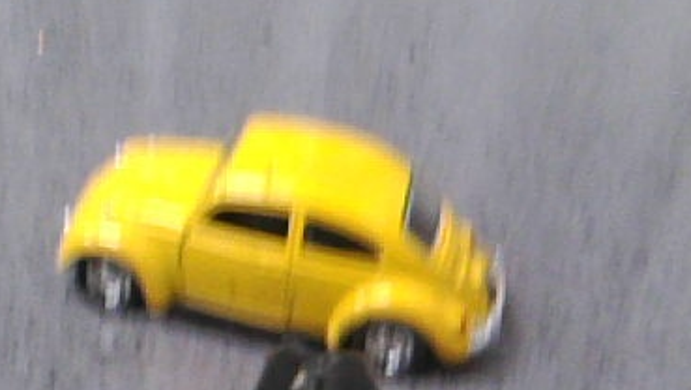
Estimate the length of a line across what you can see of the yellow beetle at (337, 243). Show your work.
True span ≈ 10.7 cm
Edge pixels: (86, 185), (502, 282)
Apparent span = sqrt((502 - 86)^2 + (282 - 185)^2) = 427 px
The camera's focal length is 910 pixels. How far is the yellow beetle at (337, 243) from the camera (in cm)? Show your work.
Distance from the camera = focal length * true span / apparent span = 910 * 10.7 / 427 = 22.8 cm
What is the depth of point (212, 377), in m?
0.211
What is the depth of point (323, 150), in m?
0.223
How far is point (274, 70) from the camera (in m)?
0.351
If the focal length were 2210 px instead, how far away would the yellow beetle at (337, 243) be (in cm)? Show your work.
Distance from the camera = focal length * true span / apparent span = 2210 * 10.7 / 427 = 55.4 cm
